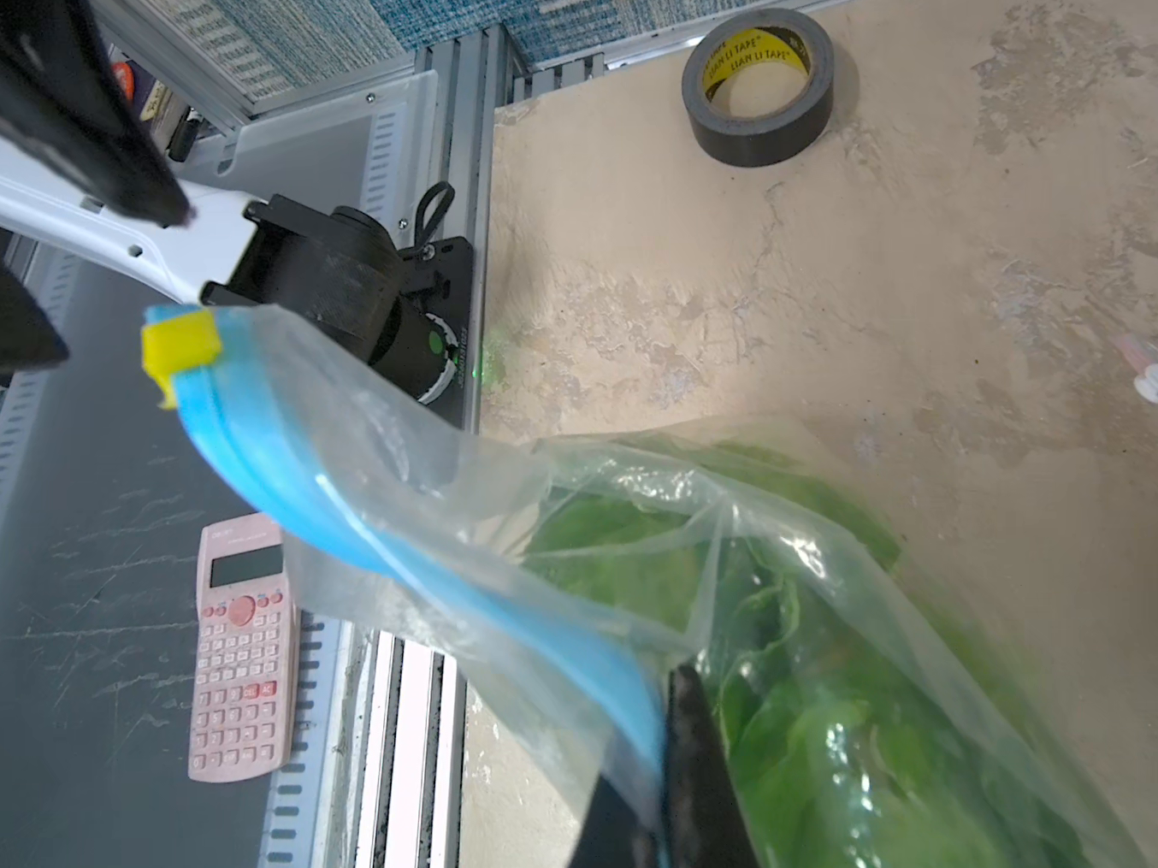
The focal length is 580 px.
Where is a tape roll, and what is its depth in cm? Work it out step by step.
Position in the image: (768, 35)
Opposite edges: (757, 9), (757, 166)
Size in the image = 166 - 9 = 157 px
True size ≈ 11.3 cm
Depth = focal length · true size / size in the image = 580 · 11.3 / 157 = 41.7 cm
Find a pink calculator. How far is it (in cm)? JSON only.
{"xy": [244, 598], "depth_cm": 39.2}
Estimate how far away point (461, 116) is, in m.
0.52
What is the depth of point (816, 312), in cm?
37.1
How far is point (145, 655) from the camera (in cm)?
41.8
